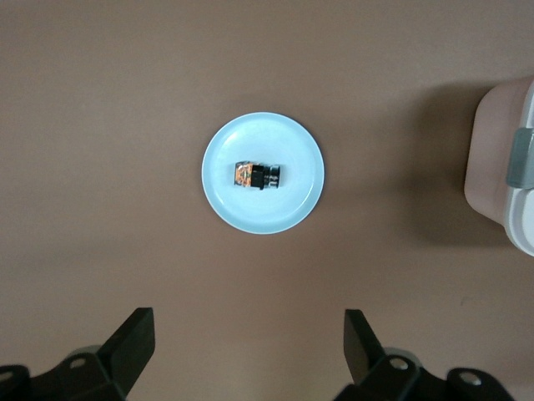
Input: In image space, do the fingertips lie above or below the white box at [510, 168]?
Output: The fingertips appear below the white box at [510, 168] in the shot.
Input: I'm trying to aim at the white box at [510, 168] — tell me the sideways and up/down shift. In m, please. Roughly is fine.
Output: Just 0.28m right and 0.08m up.
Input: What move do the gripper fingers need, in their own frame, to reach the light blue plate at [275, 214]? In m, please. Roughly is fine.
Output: Looks like 0.02m right, 0.01m up and 0.36m forward.
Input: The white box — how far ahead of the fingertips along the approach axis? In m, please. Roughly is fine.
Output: Something like 0.20m.
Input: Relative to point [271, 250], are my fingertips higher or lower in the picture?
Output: The fingertips are lower in the picture.
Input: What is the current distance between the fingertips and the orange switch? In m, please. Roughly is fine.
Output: About 0.33m.
